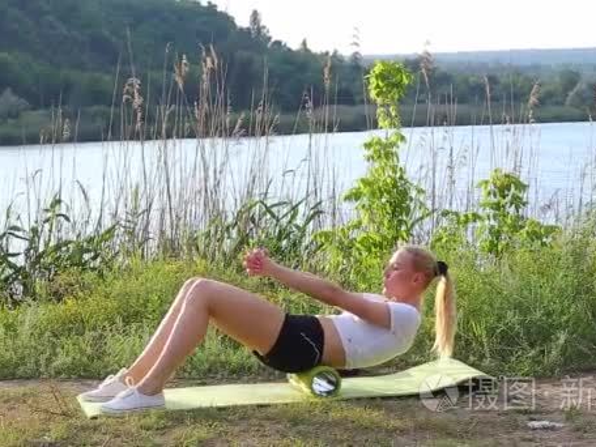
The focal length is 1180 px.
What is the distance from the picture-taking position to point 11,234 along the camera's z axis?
21.1ft

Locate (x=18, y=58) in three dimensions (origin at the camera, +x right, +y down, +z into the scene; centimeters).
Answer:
(-227, -134, 960)

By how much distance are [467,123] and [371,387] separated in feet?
10.2

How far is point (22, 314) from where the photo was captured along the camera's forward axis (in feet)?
17.7

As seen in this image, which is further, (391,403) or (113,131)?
(113,131)

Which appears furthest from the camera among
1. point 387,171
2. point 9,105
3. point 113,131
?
point 9,105

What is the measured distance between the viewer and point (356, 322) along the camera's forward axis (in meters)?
4.24

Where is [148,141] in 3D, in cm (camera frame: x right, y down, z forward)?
(-87, -47, 683)

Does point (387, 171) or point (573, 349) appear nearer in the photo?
point (573, 349)

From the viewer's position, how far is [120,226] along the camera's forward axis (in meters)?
6.48

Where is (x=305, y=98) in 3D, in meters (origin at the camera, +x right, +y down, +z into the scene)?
(0.04, -0.73, 6.87)

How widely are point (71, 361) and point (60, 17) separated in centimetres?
596

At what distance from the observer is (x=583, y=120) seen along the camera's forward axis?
8.80 meters

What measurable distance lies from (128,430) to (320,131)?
10.9ft

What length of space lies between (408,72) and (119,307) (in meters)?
1.83

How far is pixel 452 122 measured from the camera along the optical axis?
6764mm

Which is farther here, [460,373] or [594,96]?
[594,96]

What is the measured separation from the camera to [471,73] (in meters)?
8.03

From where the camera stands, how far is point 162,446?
11.8 feet

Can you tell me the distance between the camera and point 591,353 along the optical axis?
4881 mm

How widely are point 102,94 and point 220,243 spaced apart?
9.10ft

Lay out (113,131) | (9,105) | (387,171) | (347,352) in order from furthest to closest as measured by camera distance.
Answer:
(9,105), (113,131), (387,171), (347,352)

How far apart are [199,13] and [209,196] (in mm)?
3568
